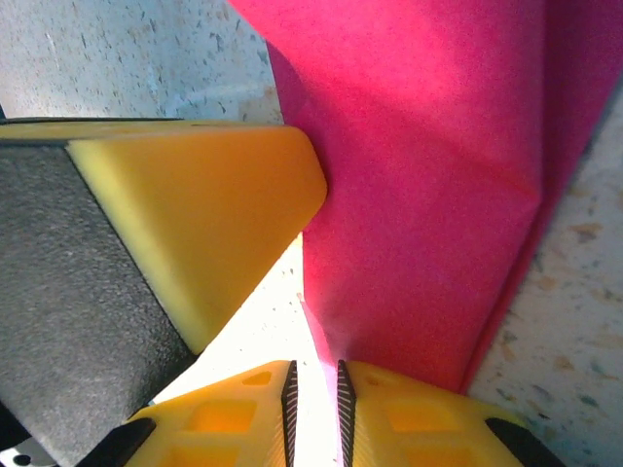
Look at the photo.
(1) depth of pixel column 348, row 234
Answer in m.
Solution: 0.078 m, roughly.
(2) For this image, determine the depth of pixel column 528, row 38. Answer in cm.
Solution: Roughly 4.4 cm from the viewpoint.
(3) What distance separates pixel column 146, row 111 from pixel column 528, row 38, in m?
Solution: Approximately 0.126 m.
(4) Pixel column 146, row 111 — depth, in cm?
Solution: About 13.5 cm from the camera.
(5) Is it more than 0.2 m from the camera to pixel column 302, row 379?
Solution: no
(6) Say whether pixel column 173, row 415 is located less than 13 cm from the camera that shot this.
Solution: yes
